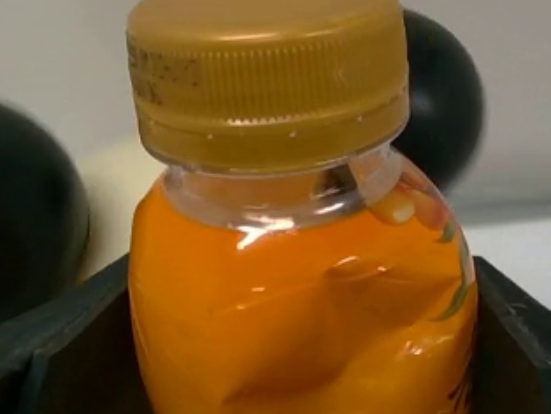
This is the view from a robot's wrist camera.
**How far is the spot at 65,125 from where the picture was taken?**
542 mm.

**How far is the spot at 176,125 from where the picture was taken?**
97 mm.

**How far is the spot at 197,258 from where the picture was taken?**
99 mm.

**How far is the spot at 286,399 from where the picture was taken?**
93 mm.

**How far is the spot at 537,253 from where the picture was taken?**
664 mm.

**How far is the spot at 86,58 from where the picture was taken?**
496 mm.

